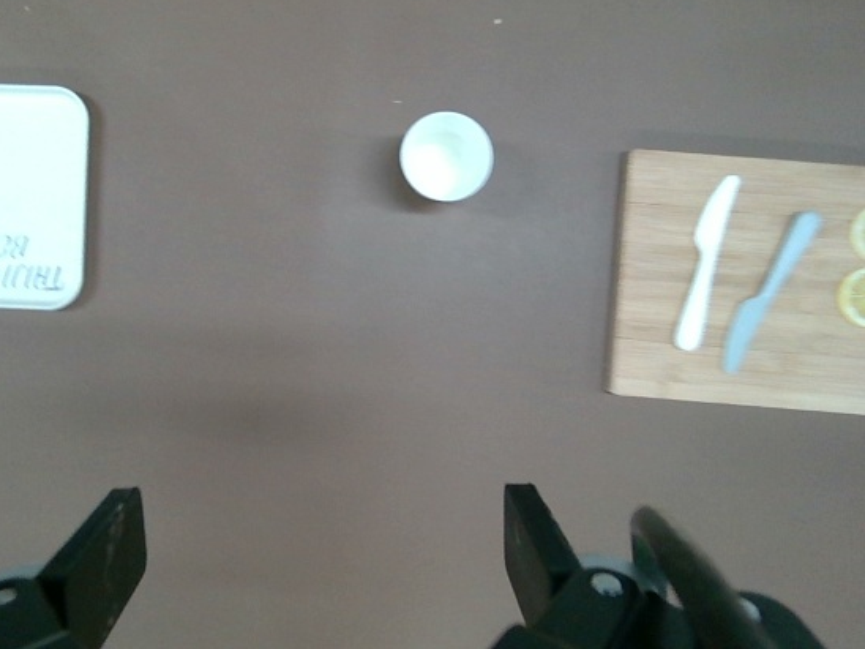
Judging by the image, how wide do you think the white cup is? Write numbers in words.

Three inches.

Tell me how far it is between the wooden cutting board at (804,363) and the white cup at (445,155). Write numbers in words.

Sixteen inches.

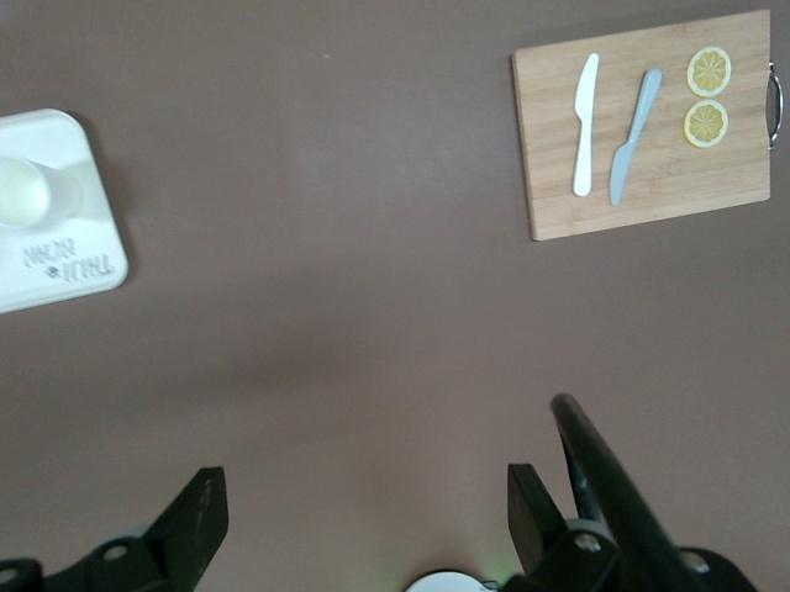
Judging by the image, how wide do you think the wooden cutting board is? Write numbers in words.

Thirteen inches.

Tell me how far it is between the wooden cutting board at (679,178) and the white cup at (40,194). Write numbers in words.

Thirty-two inches.

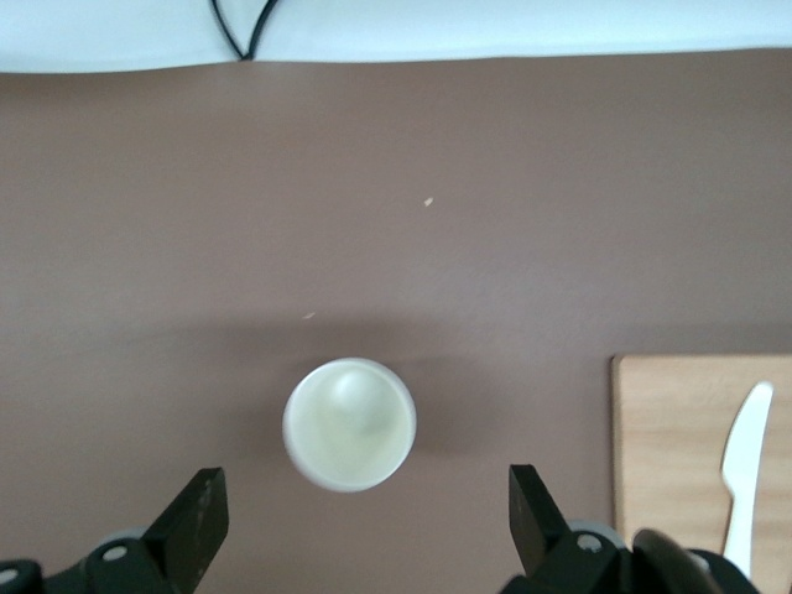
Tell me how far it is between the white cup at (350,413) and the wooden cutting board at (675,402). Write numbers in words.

Nine inches.

